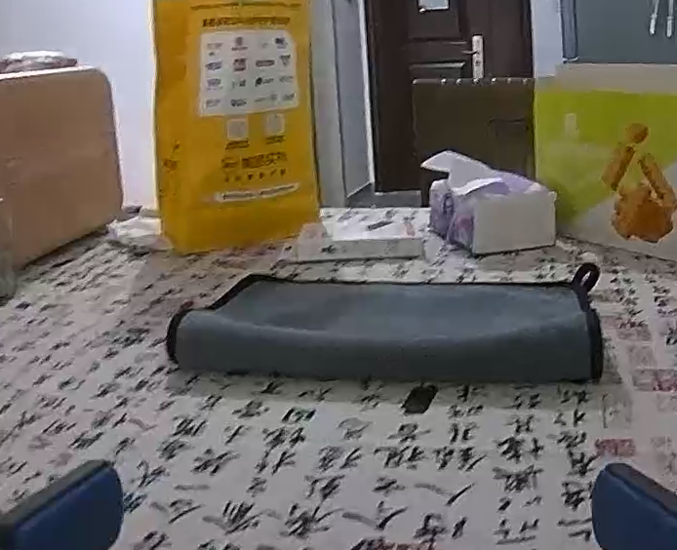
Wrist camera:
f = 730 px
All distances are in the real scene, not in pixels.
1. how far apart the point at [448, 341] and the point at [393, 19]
~497.6 cm.
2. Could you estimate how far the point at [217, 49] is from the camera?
~76.9 cm.
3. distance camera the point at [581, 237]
~78.3 cm.
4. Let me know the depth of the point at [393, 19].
~504.2 cm.
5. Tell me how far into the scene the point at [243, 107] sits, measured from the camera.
~79.4 cm.
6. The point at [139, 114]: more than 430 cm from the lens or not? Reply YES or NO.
NO.
